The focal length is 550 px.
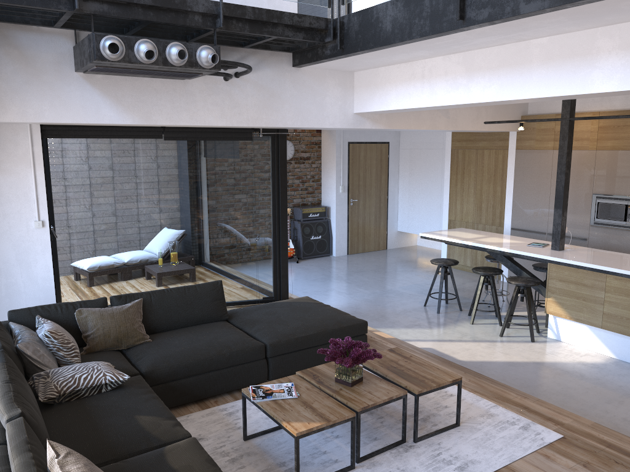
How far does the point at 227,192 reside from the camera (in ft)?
20.5

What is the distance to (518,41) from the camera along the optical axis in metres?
4.32

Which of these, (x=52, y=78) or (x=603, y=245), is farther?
(x=603, y=245)

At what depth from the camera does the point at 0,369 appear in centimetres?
292

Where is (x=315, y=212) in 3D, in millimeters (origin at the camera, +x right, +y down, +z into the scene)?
(17, -592, 10069)

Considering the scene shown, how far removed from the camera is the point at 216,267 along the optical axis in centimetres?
636

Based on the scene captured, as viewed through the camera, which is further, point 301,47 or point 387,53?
point 301,47

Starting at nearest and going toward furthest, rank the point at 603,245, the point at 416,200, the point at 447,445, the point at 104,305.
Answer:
the point at 447,445 → the point at 104,305 → the point at 603,245 → the point at 416,200

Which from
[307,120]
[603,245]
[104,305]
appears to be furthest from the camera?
[603,245]

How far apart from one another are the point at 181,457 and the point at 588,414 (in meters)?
3.20

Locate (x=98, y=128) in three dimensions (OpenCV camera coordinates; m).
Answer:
(-2.02, -1.08, 5.10)

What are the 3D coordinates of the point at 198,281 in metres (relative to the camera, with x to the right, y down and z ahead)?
(-1.35, 0.43, 6.32)

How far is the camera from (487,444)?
135 inches

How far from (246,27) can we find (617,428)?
169 inches

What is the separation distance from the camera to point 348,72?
19.9 ft

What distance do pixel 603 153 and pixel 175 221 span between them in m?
5.34

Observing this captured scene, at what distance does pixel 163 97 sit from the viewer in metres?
4.96

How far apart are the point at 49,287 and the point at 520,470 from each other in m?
4.20

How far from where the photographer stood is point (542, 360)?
17.4 ft

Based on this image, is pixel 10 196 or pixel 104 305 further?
pixel 10 196

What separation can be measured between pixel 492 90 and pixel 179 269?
3.80 m

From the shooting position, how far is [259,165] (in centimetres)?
630

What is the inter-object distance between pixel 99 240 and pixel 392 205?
20.8 feet
